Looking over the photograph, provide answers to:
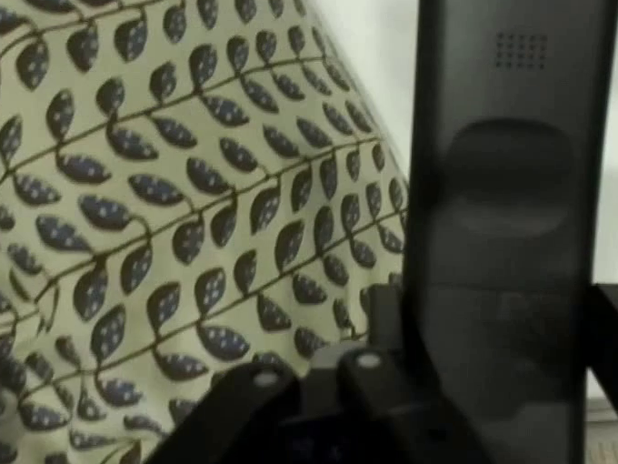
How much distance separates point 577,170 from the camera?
0.515 feet

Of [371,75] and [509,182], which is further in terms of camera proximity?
[371,75]

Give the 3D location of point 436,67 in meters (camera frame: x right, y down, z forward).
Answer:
(0.031, -0.039, 0.160)

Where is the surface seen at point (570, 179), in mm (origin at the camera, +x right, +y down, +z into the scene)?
(63, -13, 157)

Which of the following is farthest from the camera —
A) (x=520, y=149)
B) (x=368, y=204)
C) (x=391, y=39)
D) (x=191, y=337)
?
(x=391, y=39)

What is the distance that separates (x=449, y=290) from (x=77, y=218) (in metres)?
0.166

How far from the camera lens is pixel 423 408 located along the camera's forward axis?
100 millimetres

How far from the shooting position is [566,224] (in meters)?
0.159

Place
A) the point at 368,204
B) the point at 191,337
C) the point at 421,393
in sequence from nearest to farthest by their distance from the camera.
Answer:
the point at 421,393, the point at 191,337, the point at 368,204

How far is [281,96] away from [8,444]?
0.611ft

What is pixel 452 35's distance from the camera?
15.8cm

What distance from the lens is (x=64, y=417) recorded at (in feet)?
0.918

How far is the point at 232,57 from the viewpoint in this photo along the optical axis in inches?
12.10

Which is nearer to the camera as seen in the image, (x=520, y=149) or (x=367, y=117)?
(x=520, y=149)

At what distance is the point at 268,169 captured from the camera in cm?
29.8

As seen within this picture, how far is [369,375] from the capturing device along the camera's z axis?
118 mm

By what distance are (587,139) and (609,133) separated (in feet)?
0.682

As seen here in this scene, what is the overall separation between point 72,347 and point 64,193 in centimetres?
6.1

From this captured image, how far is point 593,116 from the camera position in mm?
155

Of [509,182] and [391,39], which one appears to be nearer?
[509,182]

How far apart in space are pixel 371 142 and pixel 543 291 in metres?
0.193

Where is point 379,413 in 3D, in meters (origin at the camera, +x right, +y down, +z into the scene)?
(0.011, 0.028, 0.100)

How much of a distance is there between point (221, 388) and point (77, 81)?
0.656 ft
